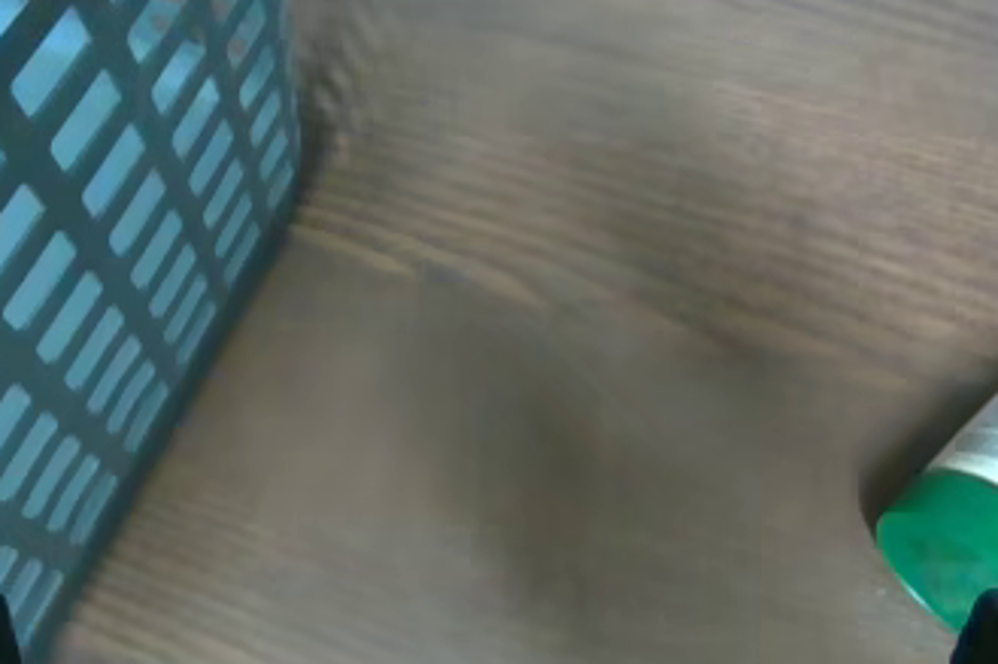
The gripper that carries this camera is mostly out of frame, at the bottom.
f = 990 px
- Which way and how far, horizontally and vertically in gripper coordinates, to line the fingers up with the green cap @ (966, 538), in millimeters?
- Move the gripper 157 millimeters right and 136 millimeters down.
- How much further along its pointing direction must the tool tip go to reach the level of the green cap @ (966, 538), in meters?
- 0.178 meters or so.
